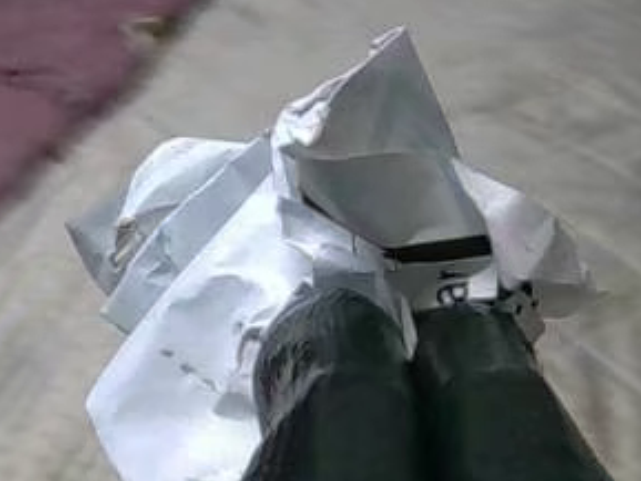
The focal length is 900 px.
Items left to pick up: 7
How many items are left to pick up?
There are 7 items left to pick up.
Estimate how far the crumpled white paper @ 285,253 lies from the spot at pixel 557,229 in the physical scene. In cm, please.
3.2
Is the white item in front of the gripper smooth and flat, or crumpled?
The white item is crumpled.
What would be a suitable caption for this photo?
A dark two-fingered gripper meets a crumpled white sheet above a pale surface.
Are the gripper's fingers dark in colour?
Yes, the gripper's fingers are dark.
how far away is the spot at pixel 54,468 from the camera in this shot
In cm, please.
51.9
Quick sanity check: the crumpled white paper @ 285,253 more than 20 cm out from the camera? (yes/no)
No
